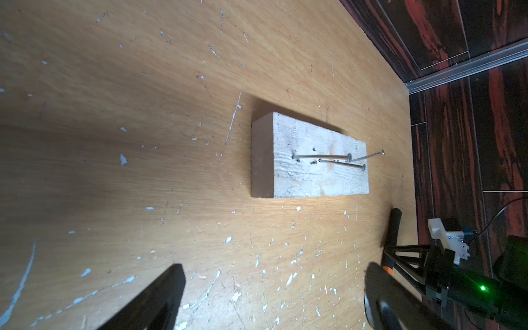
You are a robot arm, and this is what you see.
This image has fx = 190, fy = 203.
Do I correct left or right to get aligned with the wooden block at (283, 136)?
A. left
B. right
B.
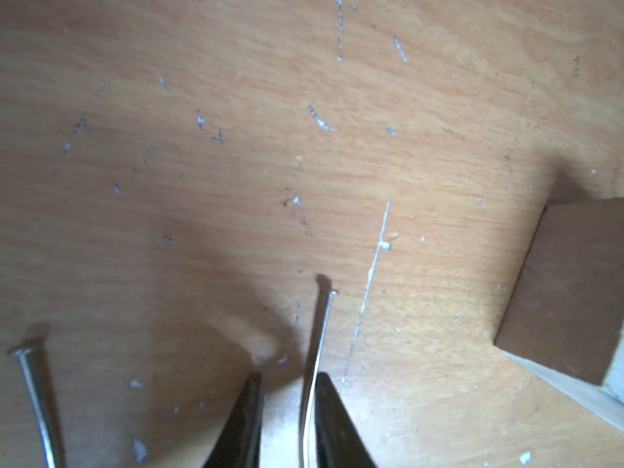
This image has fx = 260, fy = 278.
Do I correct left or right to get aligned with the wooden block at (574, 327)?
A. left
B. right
B.
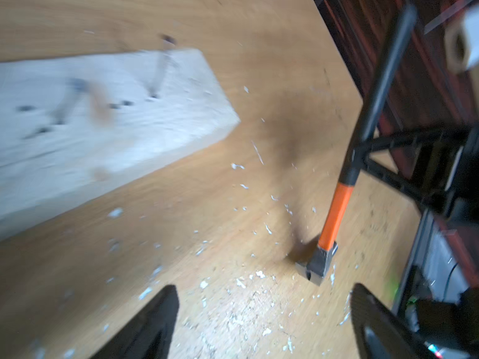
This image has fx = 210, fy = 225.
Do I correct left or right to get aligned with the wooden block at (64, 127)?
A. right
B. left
B.
